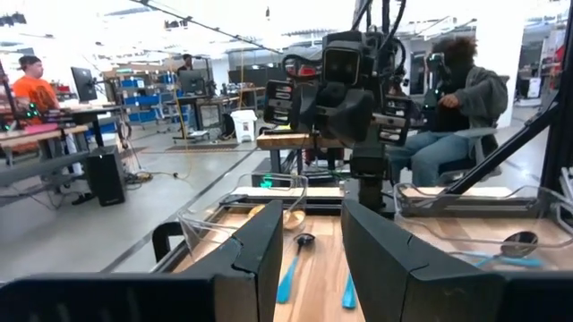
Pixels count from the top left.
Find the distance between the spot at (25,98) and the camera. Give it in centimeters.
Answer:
333 cm
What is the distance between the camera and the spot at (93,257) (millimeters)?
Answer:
2151 mm
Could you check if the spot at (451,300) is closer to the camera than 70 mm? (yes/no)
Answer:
yes
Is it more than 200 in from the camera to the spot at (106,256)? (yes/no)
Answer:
no
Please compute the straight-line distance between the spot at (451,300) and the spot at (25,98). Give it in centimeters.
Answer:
457 cm
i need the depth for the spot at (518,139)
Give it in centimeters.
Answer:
58 cm
